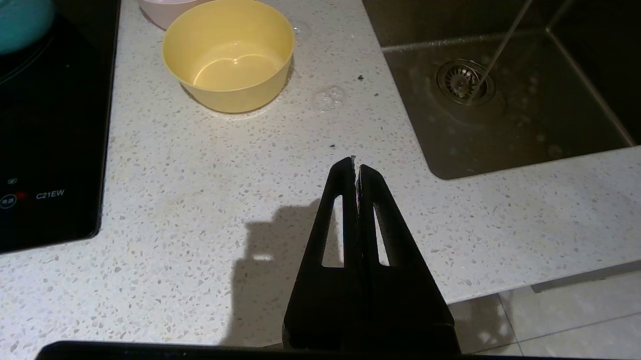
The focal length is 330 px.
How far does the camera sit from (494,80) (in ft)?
2.13

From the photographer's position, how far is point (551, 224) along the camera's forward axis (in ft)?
0.95

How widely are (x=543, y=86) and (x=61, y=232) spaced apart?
788mm

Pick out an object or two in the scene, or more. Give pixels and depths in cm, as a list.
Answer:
- yellow bowl [230, 55]: 36.4 cm

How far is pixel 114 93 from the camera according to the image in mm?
331

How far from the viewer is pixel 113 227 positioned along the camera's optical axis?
0.883 ft

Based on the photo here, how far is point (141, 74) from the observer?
34.3 cm

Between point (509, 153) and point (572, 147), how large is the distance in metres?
0.12

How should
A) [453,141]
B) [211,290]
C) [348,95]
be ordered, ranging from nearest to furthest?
1. [211,290]
2. [348,95]
3. [453,141]

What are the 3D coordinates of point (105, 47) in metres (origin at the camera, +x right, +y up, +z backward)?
(-0.237, 0.152, -0.352)

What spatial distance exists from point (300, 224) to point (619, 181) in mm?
304

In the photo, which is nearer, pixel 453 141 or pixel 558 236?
pixel 558 236

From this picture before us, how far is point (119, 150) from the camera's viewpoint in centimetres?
30.1

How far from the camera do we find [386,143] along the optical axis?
1.046ft

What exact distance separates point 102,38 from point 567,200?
19.88 inches

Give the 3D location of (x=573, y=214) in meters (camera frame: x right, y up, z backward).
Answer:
(0.227, -0.026, -0.295)

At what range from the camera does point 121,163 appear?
11.62 inches

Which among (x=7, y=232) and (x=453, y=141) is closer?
(x=7, y=232)
